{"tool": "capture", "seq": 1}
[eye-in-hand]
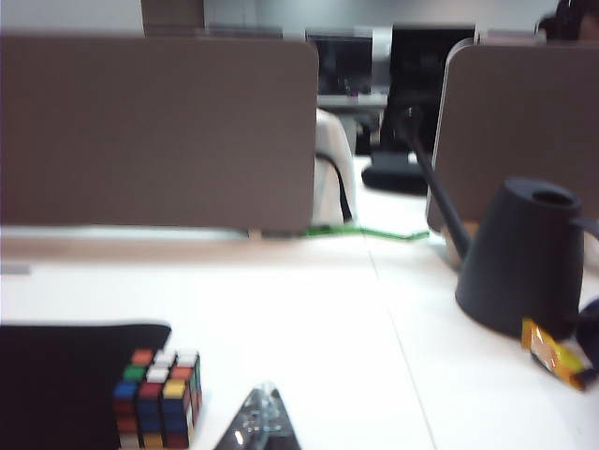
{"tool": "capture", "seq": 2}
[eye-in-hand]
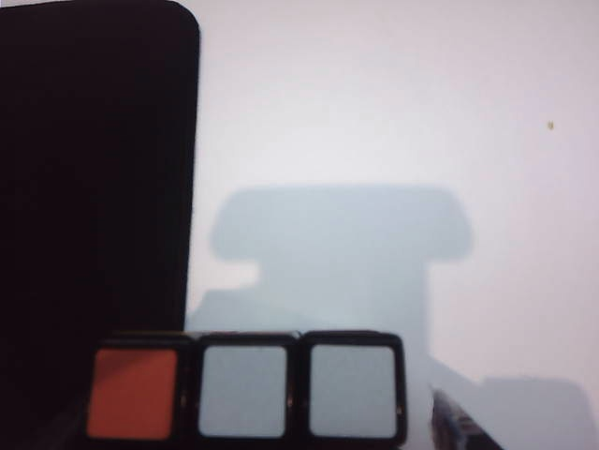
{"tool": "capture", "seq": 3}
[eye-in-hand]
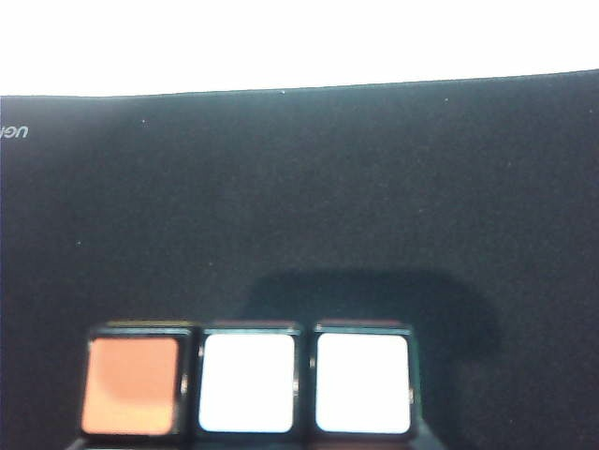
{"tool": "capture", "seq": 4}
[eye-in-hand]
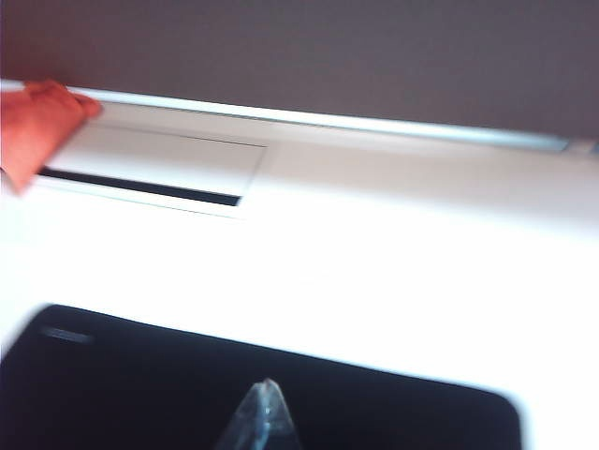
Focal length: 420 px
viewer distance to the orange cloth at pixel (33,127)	18 inches
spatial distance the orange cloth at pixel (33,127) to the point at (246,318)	13 inches
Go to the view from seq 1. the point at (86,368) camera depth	17 inches
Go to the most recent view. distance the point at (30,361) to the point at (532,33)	18 inches
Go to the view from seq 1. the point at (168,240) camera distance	30 inches
